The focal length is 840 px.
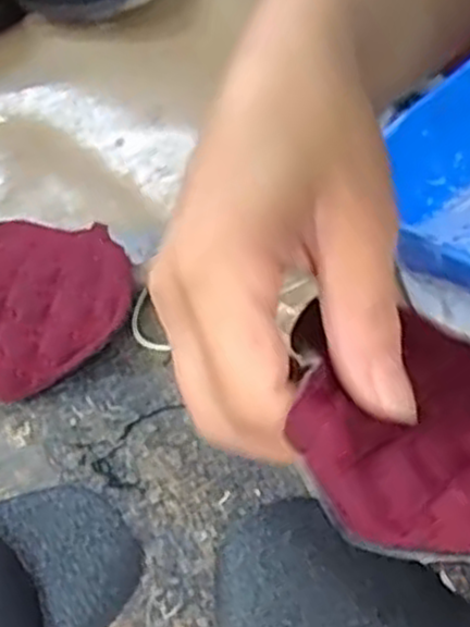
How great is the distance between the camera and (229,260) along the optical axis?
0.215m

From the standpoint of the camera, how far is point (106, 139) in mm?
466

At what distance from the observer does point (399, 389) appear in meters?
0.215

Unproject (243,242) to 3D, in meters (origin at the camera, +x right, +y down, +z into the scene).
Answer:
(0.002, -0.018, 0.215)

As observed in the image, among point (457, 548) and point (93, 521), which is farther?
point (93, 521)

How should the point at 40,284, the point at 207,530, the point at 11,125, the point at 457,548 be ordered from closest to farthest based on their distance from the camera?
the point at 457,548, the point at 207,530, the point at 40,284, the point at 11,125

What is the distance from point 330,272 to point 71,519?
142mm

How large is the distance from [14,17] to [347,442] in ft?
1.400

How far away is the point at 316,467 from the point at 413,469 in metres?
0.027

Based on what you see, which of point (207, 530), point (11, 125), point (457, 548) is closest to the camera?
point (457, 548)

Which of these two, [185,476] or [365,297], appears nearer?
[365,297]

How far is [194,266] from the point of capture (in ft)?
0.714

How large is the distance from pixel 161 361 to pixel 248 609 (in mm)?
114

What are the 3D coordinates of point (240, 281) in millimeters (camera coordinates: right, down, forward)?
(2, -8, 213)

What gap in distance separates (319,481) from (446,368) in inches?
2.68

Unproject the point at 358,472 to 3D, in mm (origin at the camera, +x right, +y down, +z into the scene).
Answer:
(30, 39, 202)

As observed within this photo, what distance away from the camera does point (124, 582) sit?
284 mm

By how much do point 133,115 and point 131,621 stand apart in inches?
11.46

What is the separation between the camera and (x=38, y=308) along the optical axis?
0.354m

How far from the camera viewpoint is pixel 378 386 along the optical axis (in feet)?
0.708

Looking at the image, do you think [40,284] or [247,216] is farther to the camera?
[40,284]

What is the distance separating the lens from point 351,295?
224mm

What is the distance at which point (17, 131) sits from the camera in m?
0.479
